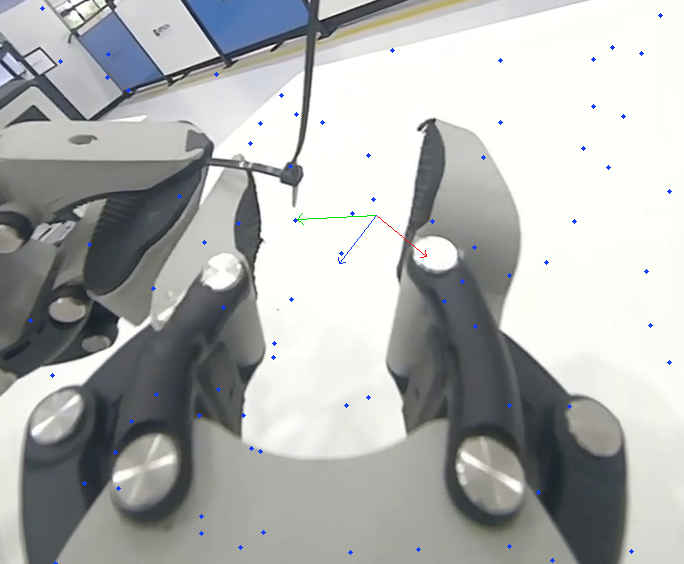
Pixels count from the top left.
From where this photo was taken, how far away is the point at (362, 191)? 0.359 m.
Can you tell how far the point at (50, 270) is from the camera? 0.138 m.
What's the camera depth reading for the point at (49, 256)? 0.141 m.
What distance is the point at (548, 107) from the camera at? 0.309 m.
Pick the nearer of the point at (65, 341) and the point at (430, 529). The point at (430, 529).
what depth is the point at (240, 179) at 0.109 m.
